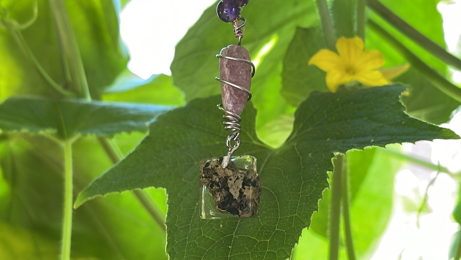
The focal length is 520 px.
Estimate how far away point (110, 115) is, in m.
0.221
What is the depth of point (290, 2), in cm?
23.5
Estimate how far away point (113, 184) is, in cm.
17.2
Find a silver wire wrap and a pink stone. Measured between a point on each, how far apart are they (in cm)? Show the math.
Silver wire wrap: at (229, 115), depth ≈ 16.7 cm
Pink stone: at (235, 77), depth ≈ 16.5 cm
Gap in the image plane ≈ 1.2 cm
Depth gap = 16.7 - 16.5 = 0.2 cm
Total distance = √(gap in the image plane² + depth gap²) = √(1.2² + 0.2²) = 1.2 cm
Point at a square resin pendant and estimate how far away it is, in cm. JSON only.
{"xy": [229, 188], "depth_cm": 15.8}
